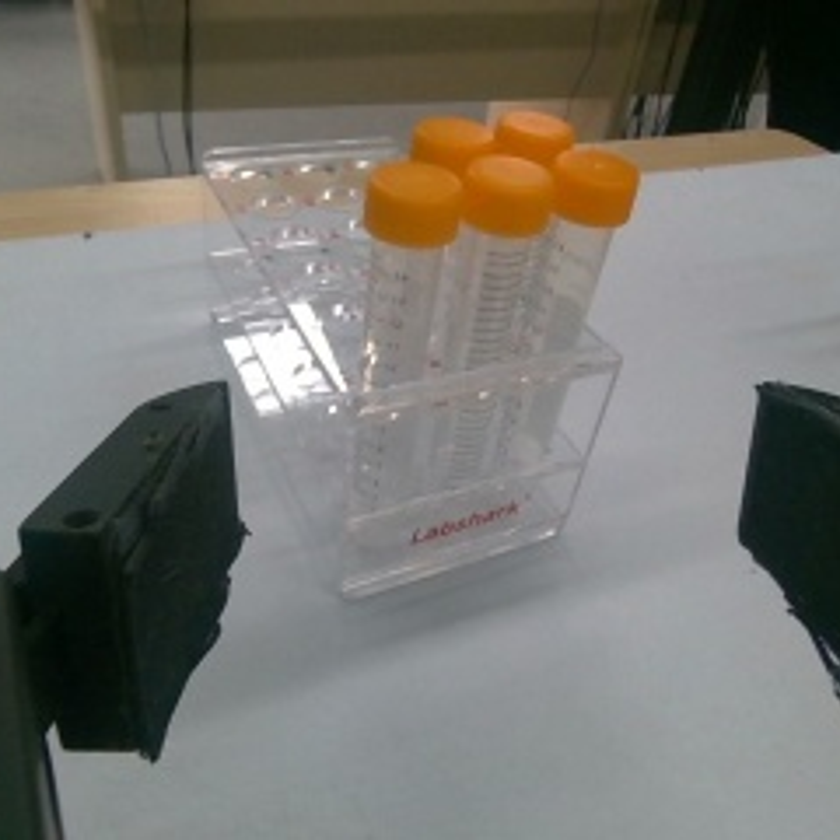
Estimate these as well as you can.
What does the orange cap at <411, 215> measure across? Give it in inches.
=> Around 0.8 inches
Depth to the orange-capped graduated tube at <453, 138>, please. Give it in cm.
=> Around 18.2 centimetres
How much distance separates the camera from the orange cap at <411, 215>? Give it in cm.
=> Around 15.5 centimetres
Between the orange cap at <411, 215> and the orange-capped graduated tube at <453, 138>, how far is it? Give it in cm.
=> Around 3.8 centimetres
